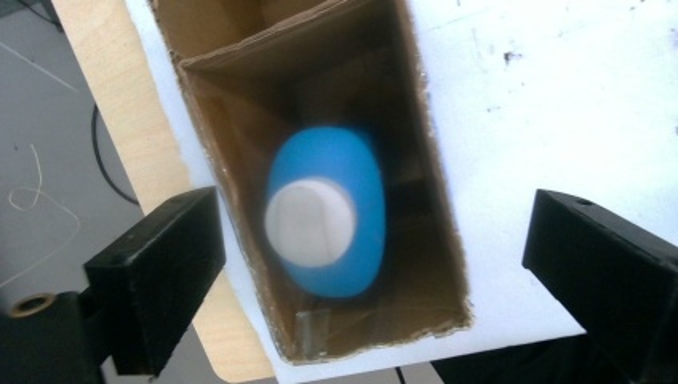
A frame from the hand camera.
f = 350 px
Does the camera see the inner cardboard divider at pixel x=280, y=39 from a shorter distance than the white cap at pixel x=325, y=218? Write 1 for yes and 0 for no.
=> 0
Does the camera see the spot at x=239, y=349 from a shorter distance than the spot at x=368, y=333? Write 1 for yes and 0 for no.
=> 0
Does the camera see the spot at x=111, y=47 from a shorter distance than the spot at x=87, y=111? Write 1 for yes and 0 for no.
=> 1
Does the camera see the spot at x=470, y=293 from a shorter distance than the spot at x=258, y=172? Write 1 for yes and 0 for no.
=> 0
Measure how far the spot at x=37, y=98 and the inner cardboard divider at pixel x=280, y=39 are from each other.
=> 138.4 cm
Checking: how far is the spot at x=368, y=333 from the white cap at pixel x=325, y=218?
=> 8.9 cm
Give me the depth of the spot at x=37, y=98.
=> 111.9 cm
